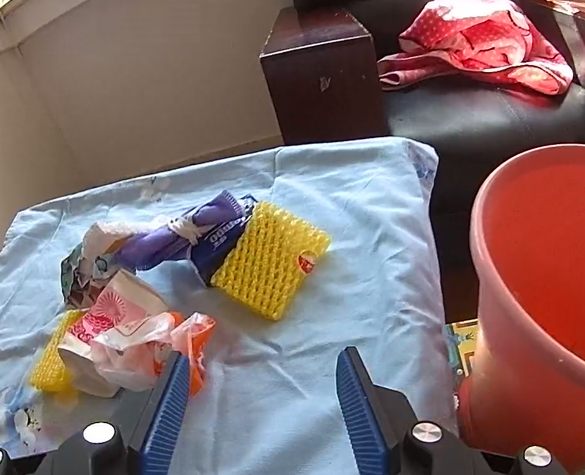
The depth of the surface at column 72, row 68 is 45.3 inches.
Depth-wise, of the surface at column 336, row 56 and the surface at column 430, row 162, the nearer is the surface at column 430, row 162.
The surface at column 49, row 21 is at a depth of 39.9 inches.
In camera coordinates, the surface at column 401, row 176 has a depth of 13.0 inches.
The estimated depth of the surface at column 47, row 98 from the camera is 47.6 inches.
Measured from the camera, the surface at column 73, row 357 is 8.6 inches away.
